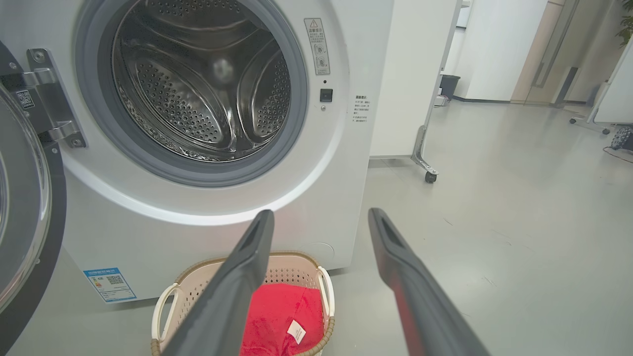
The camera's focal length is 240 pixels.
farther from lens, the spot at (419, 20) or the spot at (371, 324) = the spot at (419, 20)
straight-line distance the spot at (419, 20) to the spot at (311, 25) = 83.5 centimetres
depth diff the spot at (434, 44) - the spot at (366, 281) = 32.3 centimetres
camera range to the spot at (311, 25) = 35.4 centimetres
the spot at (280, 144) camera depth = 44.6 centimetres
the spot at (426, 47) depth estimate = 100.1 centimetres
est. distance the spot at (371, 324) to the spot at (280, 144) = 47.2 centimetres
